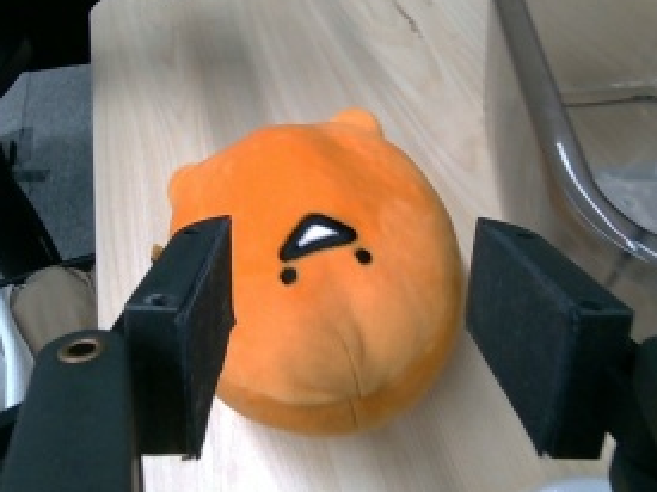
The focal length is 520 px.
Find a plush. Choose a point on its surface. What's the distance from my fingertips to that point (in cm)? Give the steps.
Where the fingertips would meet: at (341, 247), depth: about 11.2 cm
Plush: at (347, 290), depth: about 17.2 cm
Forward = object depth - fingertip depth = 17.2 - 11.2 = 6.0 cm
Right of the fingertips: about 0.7 cm
Down from the fingertips: about 1.7 cm
Straight-line distance = sqrt(forward^2 + right^2 + down^2) = sqrt(6.0^2 + 0.7^2 + 1.7^2) = 6.3 cm
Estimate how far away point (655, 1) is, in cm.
37.7
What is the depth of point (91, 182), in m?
1.339
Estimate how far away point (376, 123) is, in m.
0.258
